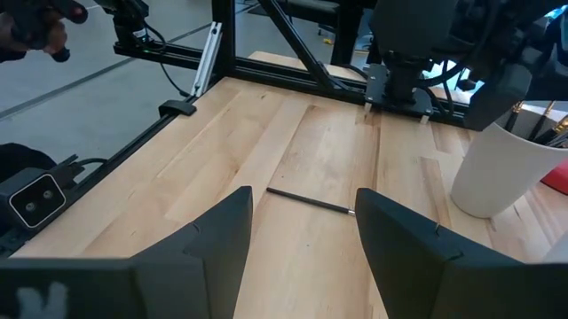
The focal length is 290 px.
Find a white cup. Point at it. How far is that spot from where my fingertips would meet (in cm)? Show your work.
Where the fingertips would meet: pixel (309, 210), depth: about 10.9 cm
White cup: pixel (508, 162), depth: about 30.0 cm
Ahead = object depth - fingertip depth = 30.0 - 10.9 = 19.1 cm
Right of the fingertips: about 22.9 cm
Down from the fingertips: about -1.8 cm
Total distance = sqrt(ahead^2 + right^2 + down^2) = sqrt(19.1^2 + 22.9^2 + (-1.8)^2) = 29.9 cm
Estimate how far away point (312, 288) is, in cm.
27.2
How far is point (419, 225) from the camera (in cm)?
7.3
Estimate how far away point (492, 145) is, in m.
0.307
